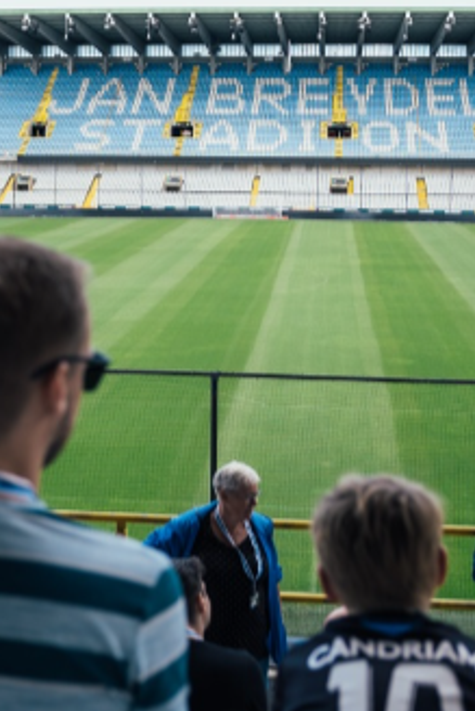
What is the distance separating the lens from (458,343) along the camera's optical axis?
1932cm

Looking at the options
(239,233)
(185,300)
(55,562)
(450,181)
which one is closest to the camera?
(55,562)

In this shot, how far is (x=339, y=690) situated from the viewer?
6.76ft

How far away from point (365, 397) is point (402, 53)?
173 feet

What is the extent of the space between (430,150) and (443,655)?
5712 cm

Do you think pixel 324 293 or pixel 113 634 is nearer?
pixel 113 634

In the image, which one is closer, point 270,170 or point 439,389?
point 439,389

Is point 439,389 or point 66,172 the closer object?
point 439,389

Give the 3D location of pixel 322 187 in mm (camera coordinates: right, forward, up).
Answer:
(4138, 56082, 8239)

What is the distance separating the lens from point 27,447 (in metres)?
1.84

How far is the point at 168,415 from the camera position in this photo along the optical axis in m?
14.2

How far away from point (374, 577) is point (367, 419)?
38.4ft

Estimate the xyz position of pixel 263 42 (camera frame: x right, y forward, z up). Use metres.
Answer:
(1.45, 64.15, 17.56)

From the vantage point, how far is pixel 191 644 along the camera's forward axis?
3398 millimetres

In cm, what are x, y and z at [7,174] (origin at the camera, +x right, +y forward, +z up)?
(-1168, 5775, 920)

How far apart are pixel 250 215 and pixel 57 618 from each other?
49755 mm

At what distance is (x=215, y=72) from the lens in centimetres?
6466

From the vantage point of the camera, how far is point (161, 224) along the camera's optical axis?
4530cm

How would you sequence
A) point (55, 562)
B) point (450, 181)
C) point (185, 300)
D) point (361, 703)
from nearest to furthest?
point (55, 562), point (361, 703), point (185, 300), point (450, 181)

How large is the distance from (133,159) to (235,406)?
44719mm

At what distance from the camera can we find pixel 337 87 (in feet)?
206

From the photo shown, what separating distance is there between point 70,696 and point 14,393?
1.56ft

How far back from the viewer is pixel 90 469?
1230cm
